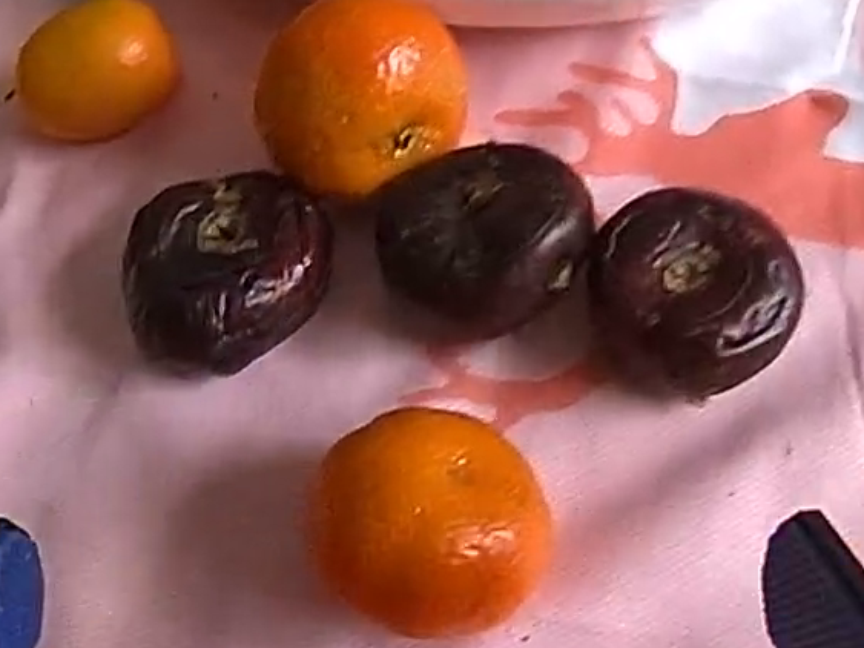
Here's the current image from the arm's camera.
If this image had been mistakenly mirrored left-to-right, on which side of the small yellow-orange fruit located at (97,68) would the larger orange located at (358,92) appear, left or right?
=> Left.
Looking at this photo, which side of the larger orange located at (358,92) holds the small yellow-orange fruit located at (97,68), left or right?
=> Left.
